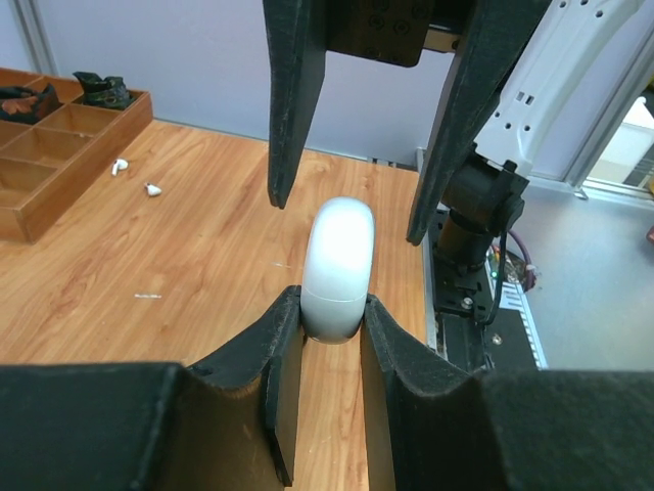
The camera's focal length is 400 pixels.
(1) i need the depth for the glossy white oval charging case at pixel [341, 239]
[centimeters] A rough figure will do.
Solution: 12 cm
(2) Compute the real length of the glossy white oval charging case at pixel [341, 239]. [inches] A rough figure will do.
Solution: 2 in
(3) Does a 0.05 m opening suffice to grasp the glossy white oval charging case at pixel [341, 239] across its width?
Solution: yes
